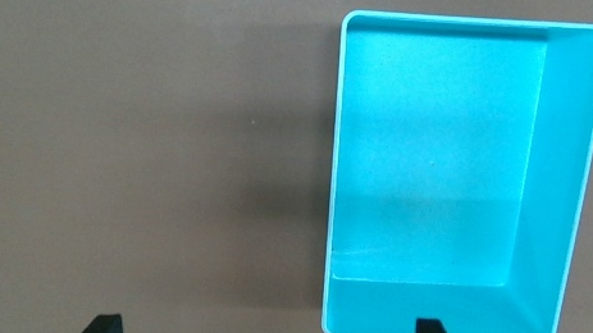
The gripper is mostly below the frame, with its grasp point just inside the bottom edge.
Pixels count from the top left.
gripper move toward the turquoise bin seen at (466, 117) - Right: 7.5 in, then up: 2.0 in, then forward: 15.4 in.
